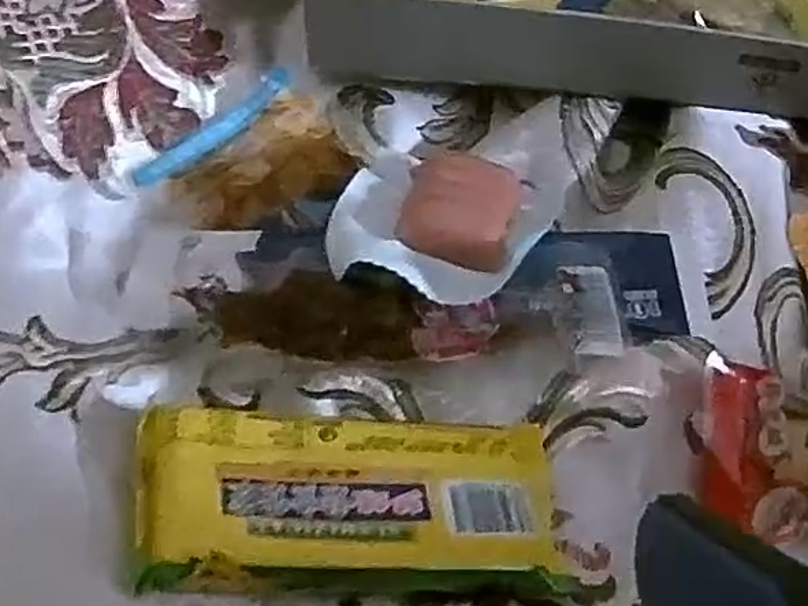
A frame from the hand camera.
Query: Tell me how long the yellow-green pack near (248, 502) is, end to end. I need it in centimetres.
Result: About 10.7 centimetres.
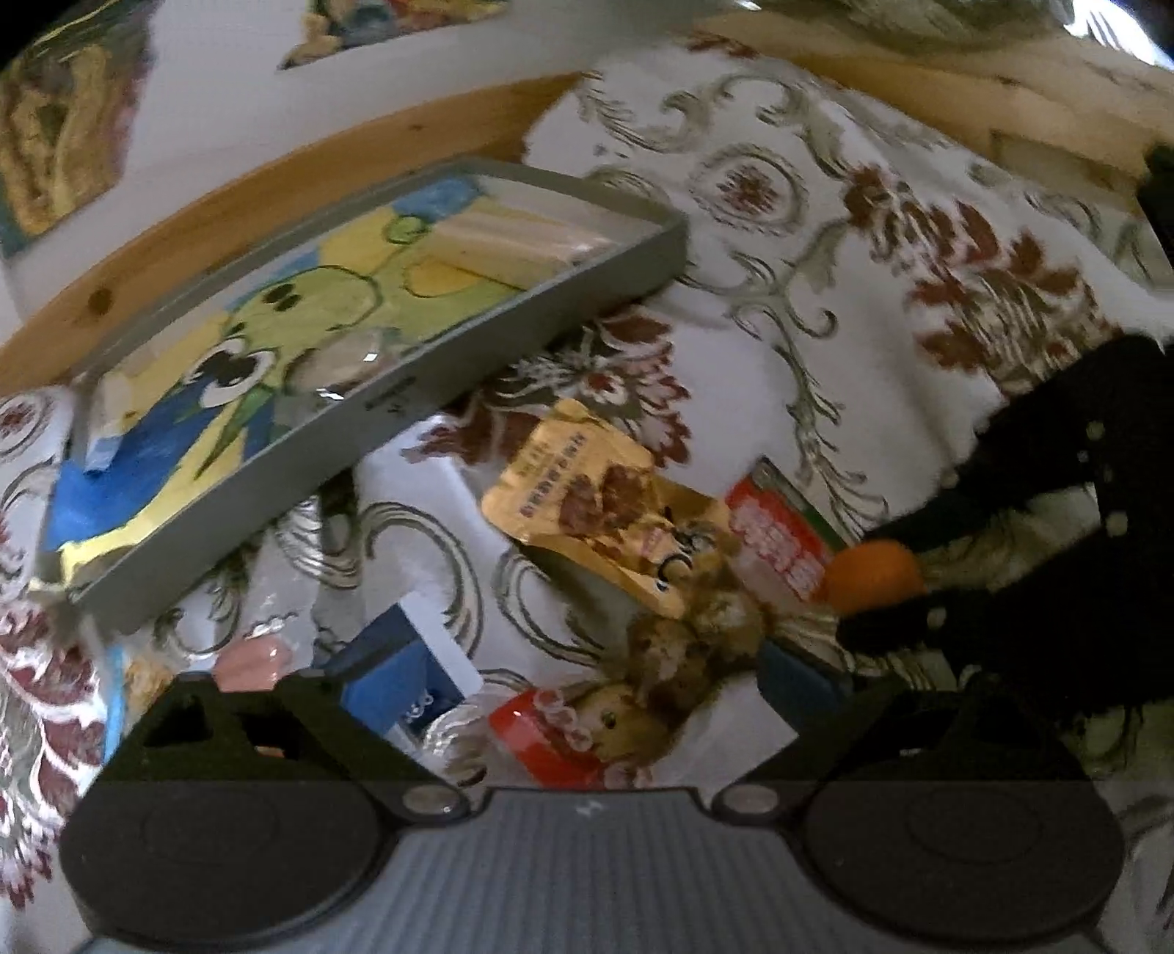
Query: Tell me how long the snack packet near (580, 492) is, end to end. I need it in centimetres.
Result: About 9.2 centimetres.
